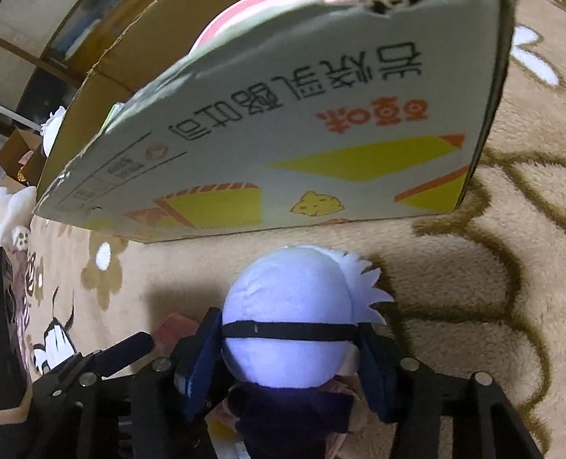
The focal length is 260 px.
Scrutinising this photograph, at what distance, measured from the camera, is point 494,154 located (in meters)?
0.10

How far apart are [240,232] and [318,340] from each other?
0.302 feet

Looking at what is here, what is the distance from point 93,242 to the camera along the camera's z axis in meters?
0.28

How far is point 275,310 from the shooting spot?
92 mm

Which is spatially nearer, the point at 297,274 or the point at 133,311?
the point at 297,274

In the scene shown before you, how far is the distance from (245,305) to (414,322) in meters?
0.08

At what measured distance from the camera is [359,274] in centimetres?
10.7

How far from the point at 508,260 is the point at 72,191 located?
0.654 ft

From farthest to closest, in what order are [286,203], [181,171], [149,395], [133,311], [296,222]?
1. [133,311]
2. [296,222]
3. [286,203]
4. [181,171]
5. [149,395]

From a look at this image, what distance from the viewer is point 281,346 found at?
87 millimetres

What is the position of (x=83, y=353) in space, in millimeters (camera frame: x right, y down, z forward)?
(-260, 155, 240)

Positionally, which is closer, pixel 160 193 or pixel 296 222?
pixel 160 193

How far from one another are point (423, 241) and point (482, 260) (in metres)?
0.03

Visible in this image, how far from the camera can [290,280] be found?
97 mm

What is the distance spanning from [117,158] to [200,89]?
1.65 inches

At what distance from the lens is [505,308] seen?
0.09 metres

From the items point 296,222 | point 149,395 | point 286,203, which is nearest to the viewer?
point 149,395

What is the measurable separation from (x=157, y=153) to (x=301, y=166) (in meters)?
0.04

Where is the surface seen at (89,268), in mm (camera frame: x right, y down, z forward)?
(-247, 45, 269)

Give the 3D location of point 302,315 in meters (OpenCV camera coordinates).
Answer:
(0.007, 0.031, 0.091)

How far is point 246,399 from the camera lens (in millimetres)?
88

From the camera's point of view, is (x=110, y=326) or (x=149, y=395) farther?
(x=110, y=326)

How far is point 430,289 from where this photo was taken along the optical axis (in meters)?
0.11
